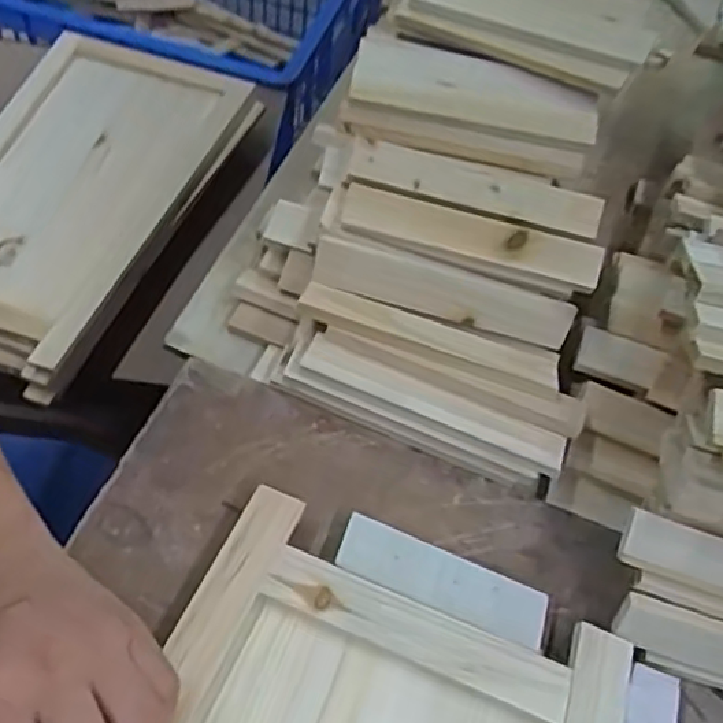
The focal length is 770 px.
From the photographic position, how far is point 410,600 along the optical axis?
389 millimetres

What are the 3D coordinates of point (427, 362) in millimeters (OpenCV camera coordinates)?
(38, 0, 446)

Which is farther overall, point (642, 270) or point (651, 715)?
point (642, 270)

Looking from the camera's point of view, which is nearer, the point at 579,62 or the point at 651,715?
the point at 651,715

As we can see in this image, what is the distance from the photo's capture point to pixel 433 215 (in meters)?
0.468

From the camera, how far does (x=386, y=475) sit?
0.443 meters

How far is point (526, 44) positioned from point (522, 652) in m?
0.364

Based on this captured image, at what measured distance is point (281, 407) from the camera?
0.457 metres

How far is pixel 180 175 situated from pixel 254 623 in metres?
0.740

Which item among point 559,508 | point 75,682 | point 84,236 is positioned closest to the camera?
point 75,682

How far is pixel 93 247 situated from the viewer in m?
0.953

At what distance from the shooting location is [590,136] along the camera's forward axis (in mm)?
481

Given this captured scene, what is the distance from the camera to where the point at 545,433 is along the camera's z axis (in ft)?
1.436

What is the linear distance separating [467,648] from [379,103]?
1.054 feet

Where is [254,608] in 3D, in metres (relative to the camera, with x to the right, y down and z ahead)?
(-0.053, 0.122, 0.379)

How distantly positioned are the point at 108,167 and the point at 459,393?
666 mm

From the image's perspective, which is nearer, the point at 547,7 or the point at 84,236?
the point at 547,7

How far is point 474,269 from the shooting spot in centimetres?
46.6

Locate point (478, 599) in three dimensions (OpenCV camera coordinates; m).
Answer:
(0.060, 0.122, 0.396)

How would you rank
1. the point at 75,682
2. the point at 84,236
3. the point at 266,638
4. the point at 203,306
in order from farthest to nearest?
the point at 84,236
the point at 203,306
the point at 266,638
the point at 75,682

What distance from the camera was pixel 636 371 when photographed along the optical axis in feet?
1.532

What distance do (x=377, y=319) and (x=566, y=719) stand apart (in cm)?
23.1

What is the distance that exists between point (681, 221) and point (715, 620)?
0.262 m
